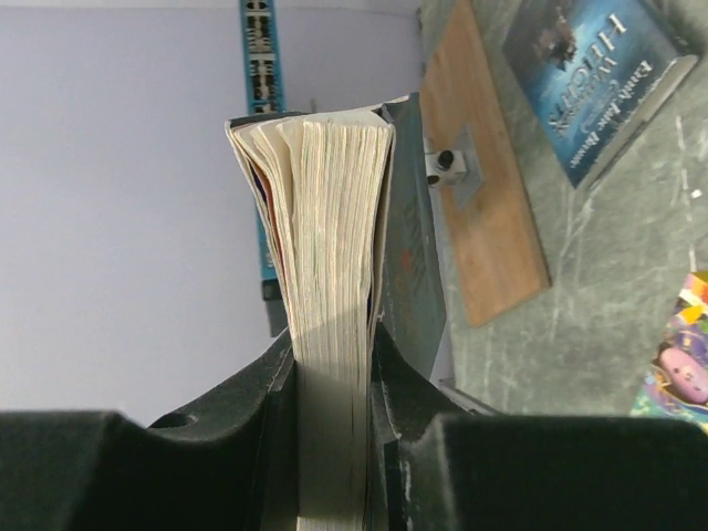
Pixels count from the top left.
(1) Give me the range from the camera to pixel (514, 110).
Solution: 23 in
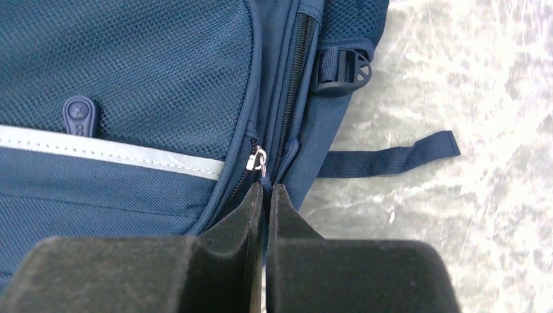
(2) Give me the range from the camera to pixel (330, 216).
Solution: 9 in
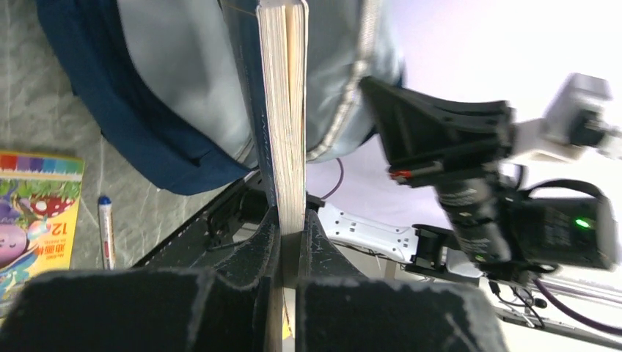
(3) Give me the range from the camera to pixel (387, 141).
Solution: 12 in
